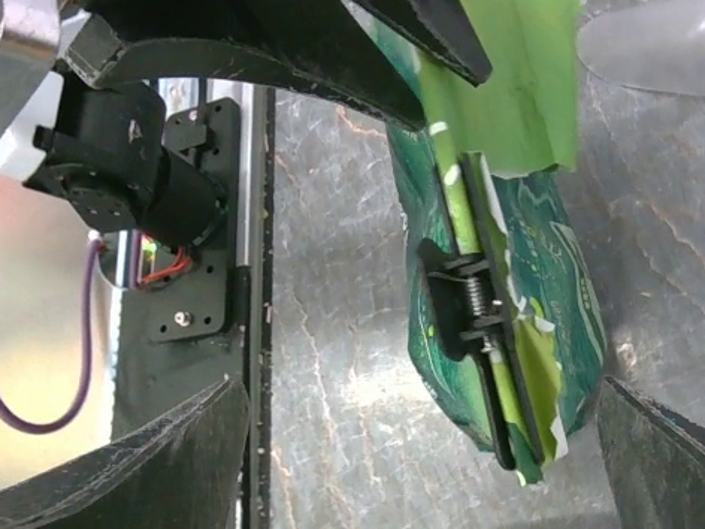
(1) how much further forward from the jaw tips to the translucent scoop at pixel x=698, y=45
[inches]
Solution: around 11.0 in
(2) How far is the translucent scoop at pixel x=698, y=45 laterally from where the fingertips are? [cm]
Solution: 16.2 cm right
